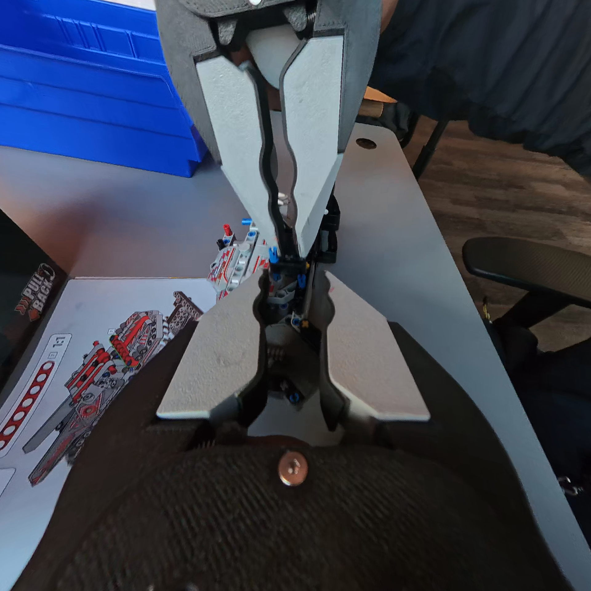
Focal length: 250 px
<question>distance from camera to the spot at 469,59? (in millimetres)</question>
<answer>179 mm</answer>
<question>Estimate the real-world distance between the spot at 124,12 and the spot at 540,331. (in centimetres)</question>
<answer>163.0 cm</answer>
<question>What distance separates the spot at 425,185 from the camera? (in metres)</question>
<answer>1.675 m</answer>
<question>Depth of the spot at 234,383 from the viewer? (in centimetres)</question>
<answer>7.1 cm</answer>
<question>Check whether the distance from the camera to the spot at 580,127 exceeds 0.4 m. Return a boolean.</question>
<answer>false</answer>
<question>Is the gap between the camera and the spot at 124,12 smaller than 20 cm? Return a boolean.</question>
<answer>false</answer>
